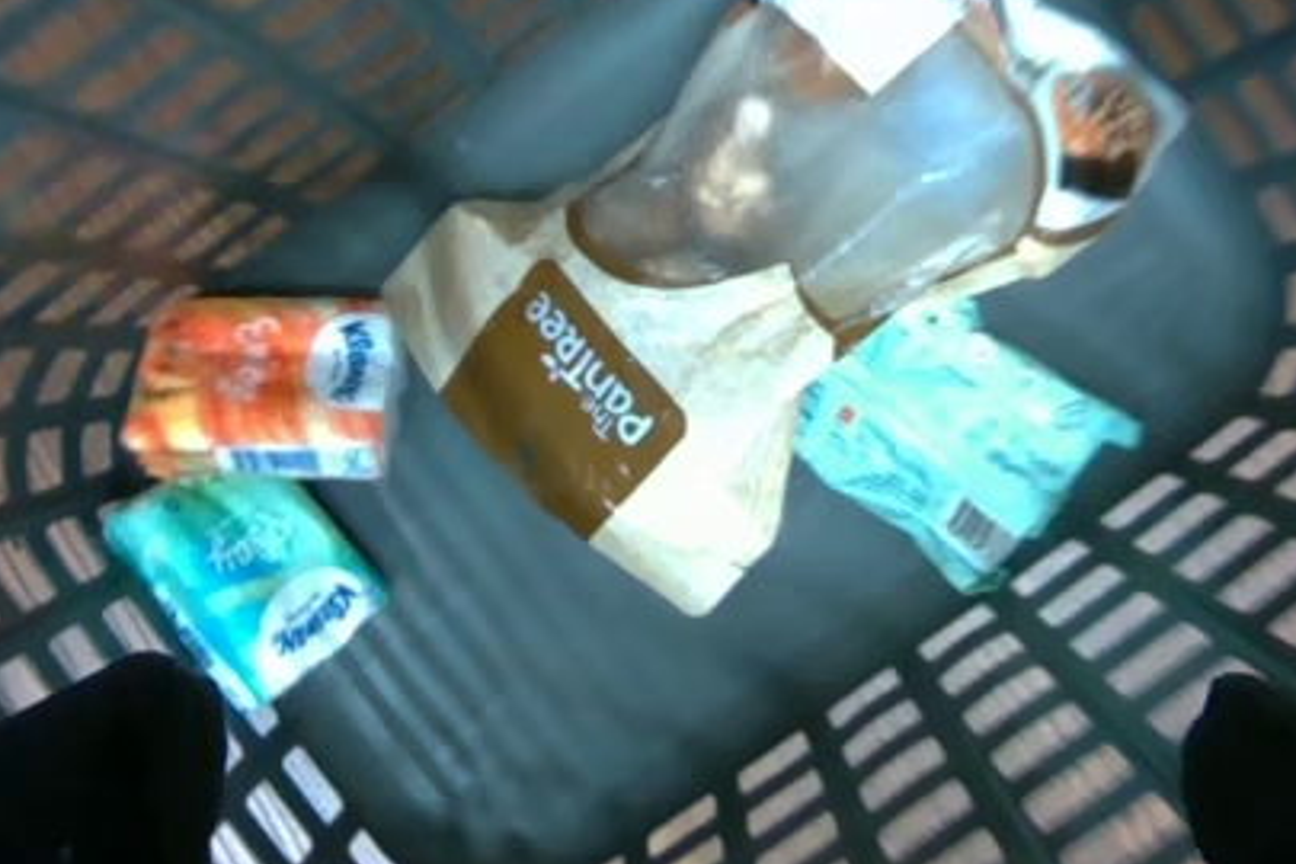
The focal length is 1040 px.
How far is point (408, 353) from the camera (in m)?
0.353
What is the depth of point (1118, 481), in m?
0.344
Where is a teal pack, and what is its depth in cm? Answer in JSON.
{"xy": [952, 433], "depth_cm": 32.8}
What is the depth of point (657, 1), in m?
0.342
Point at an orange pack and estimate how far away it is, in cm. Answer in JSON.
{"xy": [267, 369], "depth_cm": 31.9}
